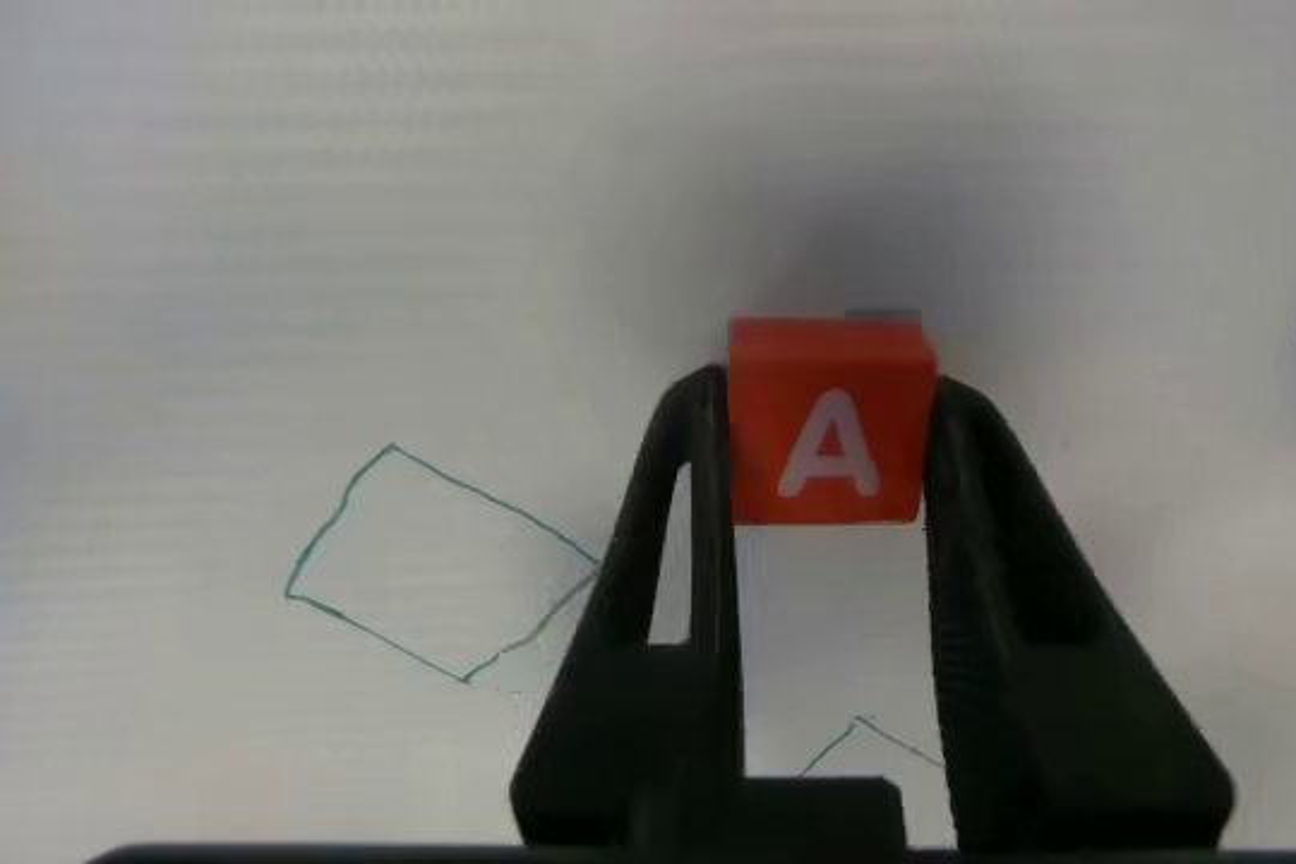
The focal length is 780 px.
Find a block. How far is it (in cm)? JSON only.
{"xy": [834, 380], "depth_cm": 10.9}
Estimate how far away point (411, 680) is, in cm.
15.0
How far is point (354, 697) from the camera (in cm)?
15.1
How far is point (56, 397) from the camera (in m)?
0.119
